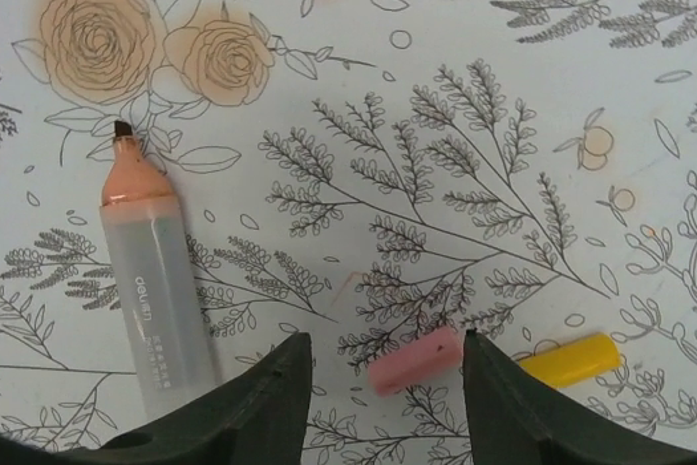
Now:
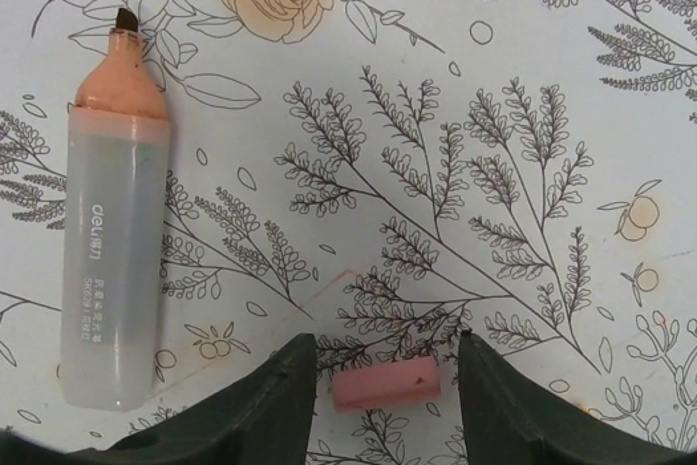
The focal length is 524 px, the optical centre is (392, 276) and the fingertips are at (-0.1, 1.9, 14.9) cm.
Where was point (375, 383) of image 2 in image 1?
[403, 362]
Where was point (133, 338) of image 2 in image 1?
[195, 376]
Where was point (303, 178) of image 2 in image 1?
[293, 207]
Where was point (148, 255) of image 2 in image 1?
[188, 307]
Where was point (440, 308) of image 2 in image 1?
[442, 281]
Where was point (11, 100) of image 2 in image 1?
[59, 218]
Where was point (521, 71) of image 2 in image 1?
[444, 58]
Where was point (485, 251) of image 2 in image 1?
[465, 220]
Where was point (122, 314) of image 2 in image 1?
[181, 359]
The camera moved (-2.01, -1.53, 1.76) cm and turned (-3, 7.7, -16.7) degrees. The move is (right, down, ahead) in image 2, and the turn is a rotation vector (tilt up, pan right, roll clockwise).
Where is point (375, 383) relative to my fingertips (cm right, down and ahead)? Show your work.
Same point in image 1: (403, 362)
Lens distortion: small
Corrected for the turn = (403, 362) rotated by (3, -7.7, 16.7) degrees = (312, 324)
Disparity in x = 312 - 375 = -63 px
Pixels from centre = 312 - 392 = -80 px
Depth = (focal length · move right - pixels from centre · move ahead) / disparity = (524 · (-2.01) - (-80) · 1.76) / (-63) = (-1053.24 - (-140.8)) / (-63) = -912.44 / (-63) = 14.5 cm
Right of the camera = (x - centre x) · depth / focal length = (375 - 392) · 14.5 / 524 = -0.5 cm
Down from the camera = (y - centre y) · depth / focal length = (383 - 276) · 14.5 / 524 = 3.0 cm
Offset = (right, down, depth) - fingertips = (-0.5, 3.0, 14.5) - (-0.1, 1.9, 14.9) = (-0.4, 1.1, -0.4) cm
Would closing now pinch that exact spot? yes
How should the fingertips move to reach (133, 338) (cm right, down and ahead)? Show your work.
Same point in image 1: (195, 376)
Lens distortion: small
Corrected for the turn = (195, 376) rotated by (3, -7.7, 16.7) degrees = (94, 279)
Disparity in y = 279 - 338 = -59 px
Pixels from centre = 279 - 276 = 3 px
Depth = (focal length · move down - pixels from centre · move ahead) / disparity = (524 · (-1.53) - 3 · 1.76) / (-59) = (-801.72 - 5.28) / (-59) = -807 / (-59) = 13.7 cm
Right of the camera = (x - centre x) · depth / focal length = (133 - 392) · 13.7 / 524 = -6.8 cm
Down from the camera = (y - centre y) · depth / focal length = (338 - 276) · 13.7 / 524 = 1.6 cm
Offset = (right, down, depth) - fingertips = (-6.8, 1.6, 13.7) - (-0.1, 1.9, 14.9) = (-6.7, -0.3, -1.2) cm
Would closing now pinch that exact spot? no
